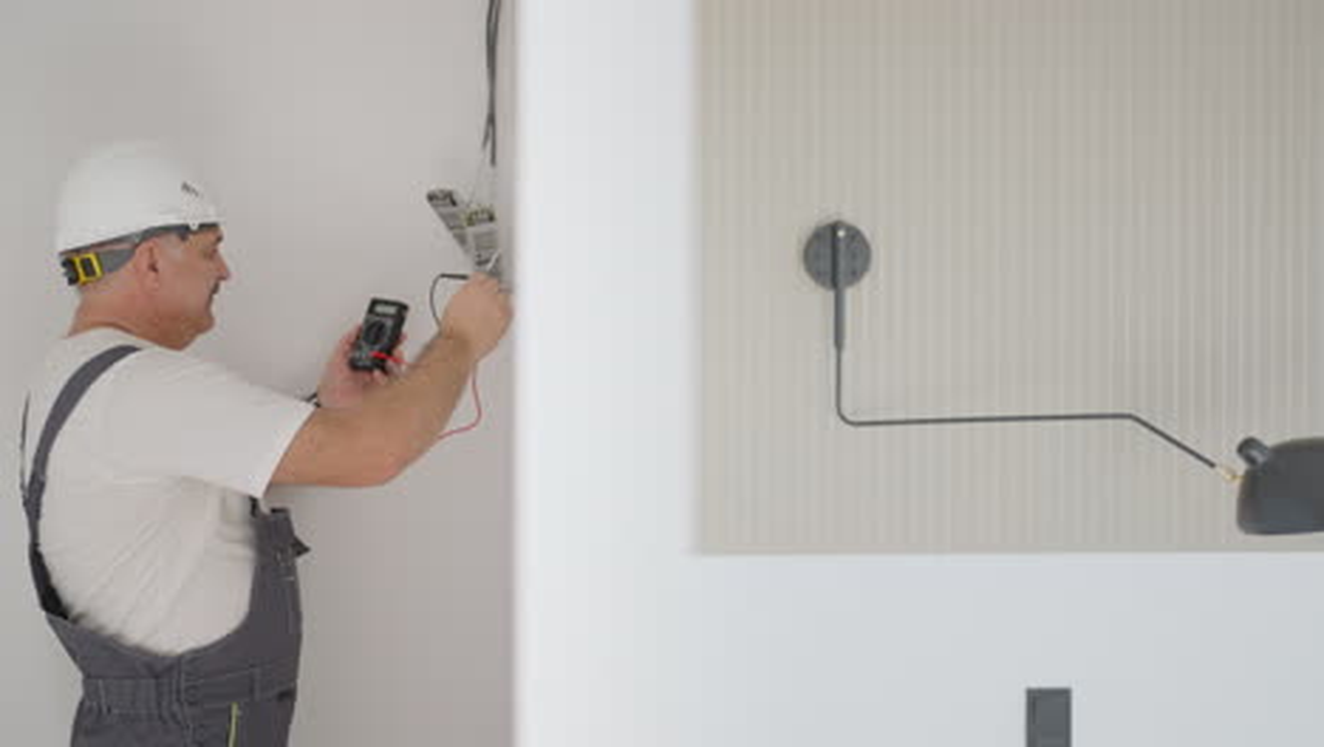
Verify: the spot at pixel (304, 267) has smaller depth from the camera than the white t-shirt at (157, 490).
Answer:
no
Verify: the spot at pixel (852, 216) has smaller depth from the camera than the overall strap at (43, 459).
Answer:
yes
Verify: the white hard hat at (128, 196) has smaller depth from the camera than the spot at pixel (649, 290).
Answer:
no
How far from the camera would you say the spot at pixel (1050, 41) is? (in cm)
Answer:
246.7
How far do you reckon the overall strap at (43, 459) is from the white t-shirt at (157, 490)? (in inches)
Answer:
7.6
